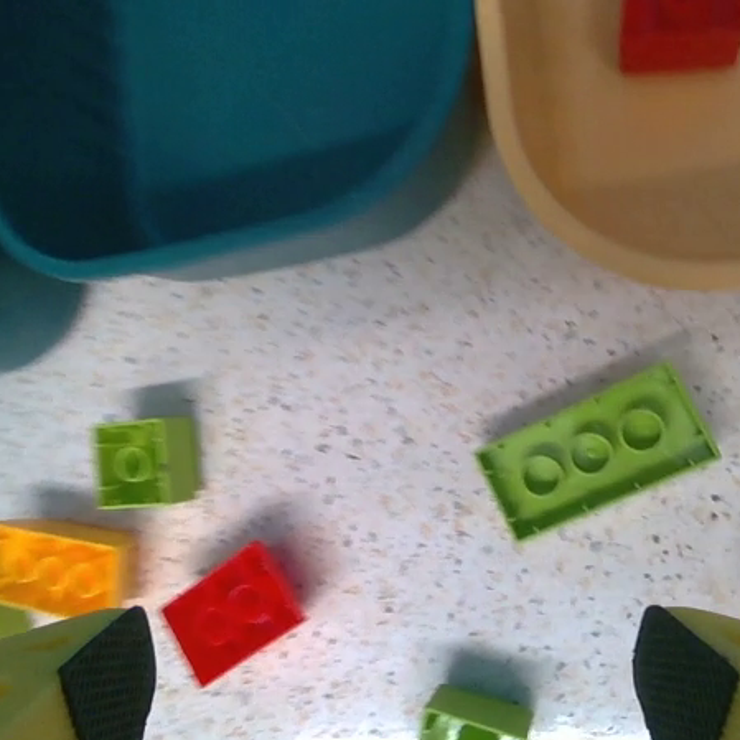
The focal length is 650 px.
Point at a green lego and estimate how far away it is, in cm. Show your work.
Pixel: (610, 445)
Edge pixels: (498, 500), (695, 407)
Span in the image = √((695 − 498)² + (500 − 407)²) = 218 px
Physical span ≈ 6.3 cm
Distance from the camera = focal length × physical span ÷ span in the image = 650 × 6.3 ÷ 218 = 18.8 cm
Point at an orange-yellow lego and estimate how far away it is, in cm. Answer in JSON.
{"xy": [65, 569], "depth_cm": 24.7}
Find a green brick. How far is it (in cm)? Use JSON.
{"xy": [475, 734], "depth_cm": 19.2}
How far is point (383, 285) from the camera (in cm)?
22.7
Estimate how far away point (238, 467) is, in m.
0.24
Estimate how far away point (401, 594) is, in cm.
22.3
